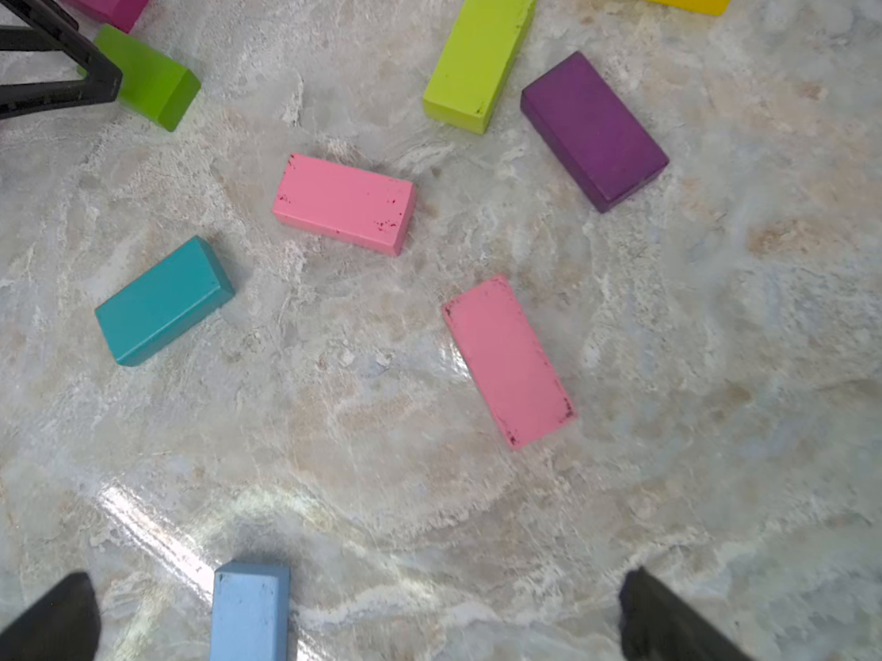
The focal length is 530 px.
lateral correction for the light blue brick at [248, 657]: left
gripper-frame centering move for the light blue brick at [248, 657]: left by 48 mm, down by 124 mm
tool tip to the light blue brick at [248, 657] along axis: 66 mm
